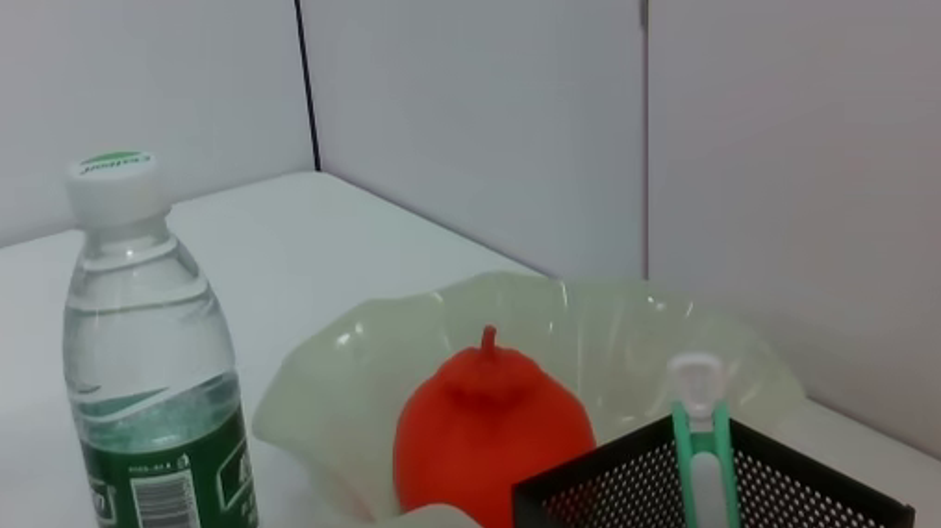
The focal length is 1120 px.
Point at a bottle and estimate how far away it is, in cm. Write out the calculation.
Pixel: (145, 343)
Opposite edges: (70, 405), (236, 377)
Apparent span = sqrt((236 - 70)^2 + (405 - 377)^2) = 168 px
Actual span: about 5.8 cm
Distance = focal length * actual span / apparent span = 1120 * 5.8 / 168 = 38.7 cm
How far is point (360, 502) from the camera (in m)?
0.432
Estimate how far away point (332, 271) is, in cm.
73.6
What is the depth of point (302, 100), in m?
0.929
